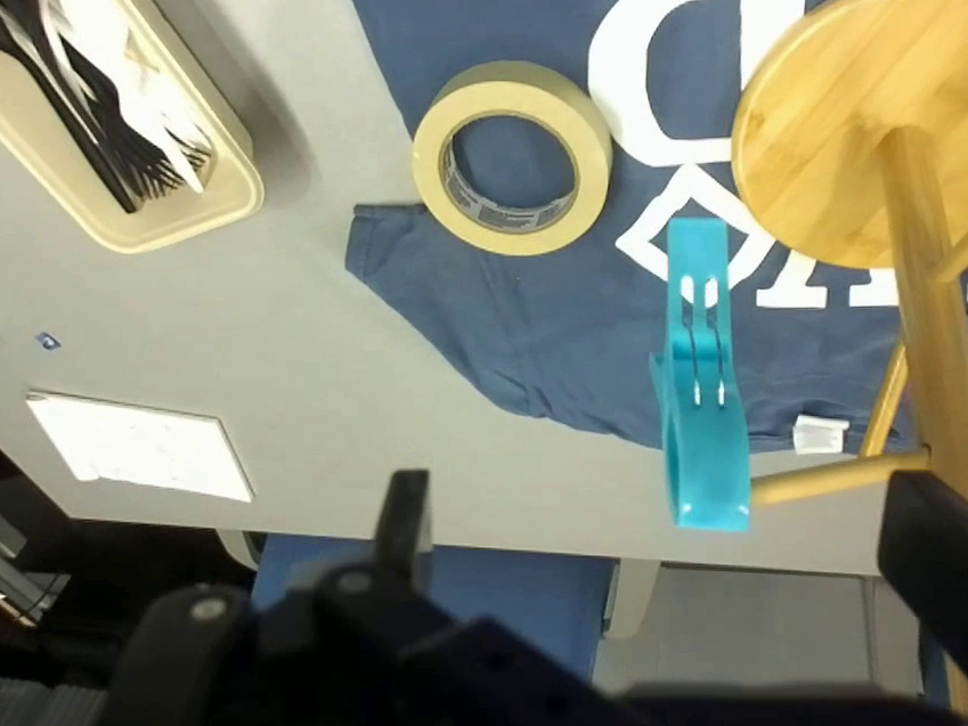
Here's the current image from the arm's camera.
If paper is unrolled rightward across the image from beyond both, which of the tape roll at (504, 88) or the blue clip at (707, 441) vanishes under it first? the tape roll
If this scene were split into depth-ordered layers for compositing, would the layer for the blue clip at (707, 441) sit below the layer for the tape roll at (504, 88)? no
With pixel x increasing to the right, is the image centre's x minus the blue clip at (707, 441)'s x-coordinate negative or positive? negative
If you ran a tape measure from the lens to each object, which of the tape roll at (504, 88) or the blue clip at (707, 441) would give the larger reading? the tape roll
To group a napkin with the wooden stand at (914, 119), which side of the photo, left or right, should it be placed on? right
